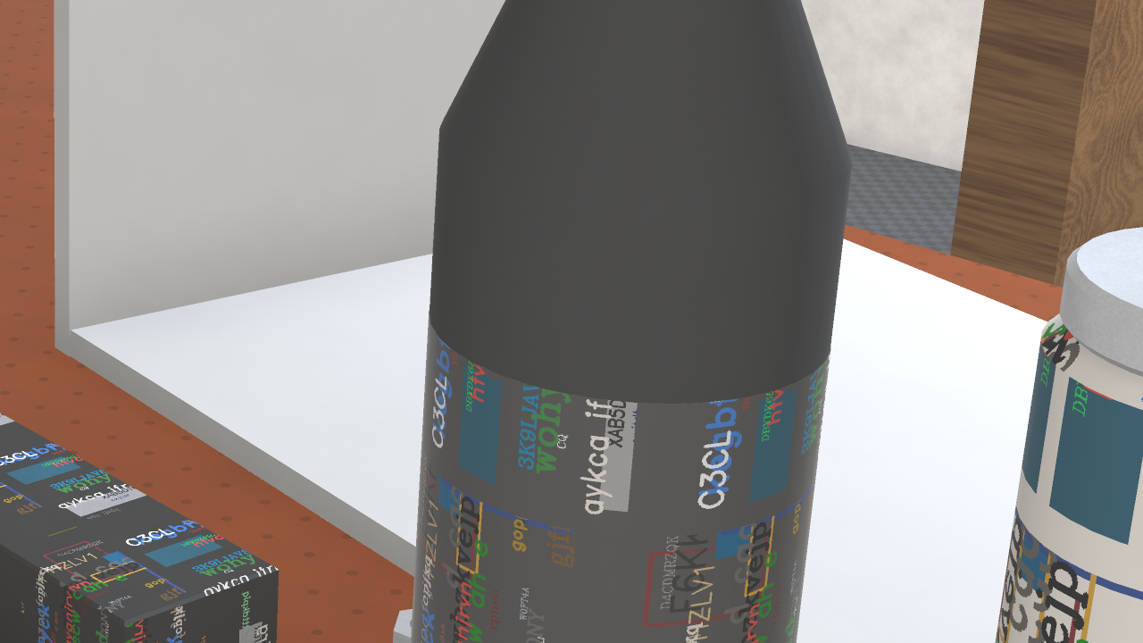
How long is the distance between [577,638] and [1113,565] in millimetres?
149

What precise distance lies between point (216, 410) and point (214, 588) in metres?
0.178

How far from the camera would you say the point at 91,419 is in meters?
0.778

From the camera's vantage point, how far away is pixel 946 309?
899 mm

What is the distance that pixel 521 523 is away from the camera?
0.450m

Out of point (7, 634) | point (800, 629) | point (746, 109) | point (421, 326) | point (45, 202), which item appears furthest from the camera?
point (45, 202)

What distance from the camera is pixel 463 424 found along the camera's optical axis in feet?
1.489

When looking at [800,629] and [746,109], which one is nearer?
[746,109]

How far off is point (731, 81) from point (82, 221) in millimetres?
426

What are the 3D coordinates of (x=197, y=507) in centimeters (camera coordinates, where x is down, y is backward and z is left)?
(5.4, -72.6, 10.9)

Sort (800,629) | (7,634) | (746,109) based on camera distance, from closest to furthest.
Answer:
(746,109)
(7,634)
(800,629)

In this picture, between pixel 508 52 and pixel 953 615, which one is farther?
pixel 953 615

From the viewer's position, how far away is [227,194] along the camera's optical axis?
845 mm

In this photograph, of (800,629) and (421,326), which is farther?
(421,326)

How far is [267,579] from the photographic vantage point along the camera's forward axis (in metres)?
0.607

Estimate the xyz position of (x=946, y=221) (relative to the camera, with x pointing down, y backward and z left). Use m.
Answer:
(-0.138, -3.436, -0.518)

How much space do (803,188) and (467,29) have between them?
470 millimetres

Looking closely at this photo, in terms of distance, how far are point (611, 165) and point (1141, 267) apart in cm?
18.0

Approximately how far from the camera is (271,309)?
851mm

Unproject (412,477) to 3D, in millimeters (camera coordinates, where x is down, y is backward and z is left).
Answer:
(46, -733, 47)

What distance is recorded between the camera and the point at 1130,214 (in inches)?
74.70

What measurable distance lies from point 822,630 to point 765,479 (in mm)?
219

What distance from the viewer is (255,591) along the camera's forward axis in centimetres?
60.5
